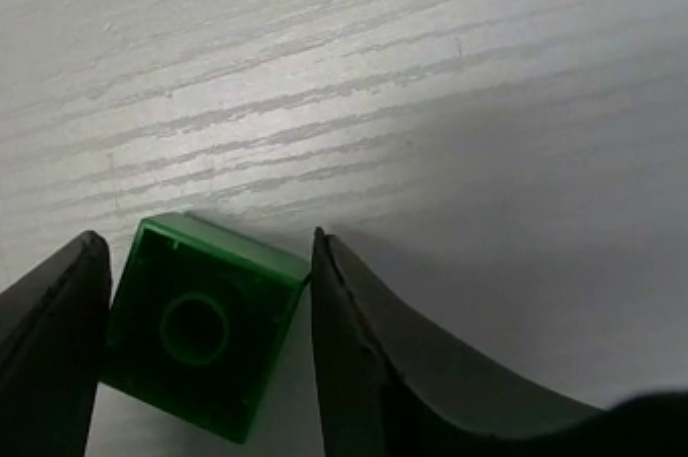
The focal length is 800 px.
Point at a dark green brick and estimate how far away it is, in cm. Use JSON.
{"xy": [205, 304], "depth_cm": 14.3}
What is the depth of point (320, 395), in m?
0.145
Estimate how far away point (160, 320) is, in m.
0.142
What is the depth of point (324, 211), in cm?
15.8
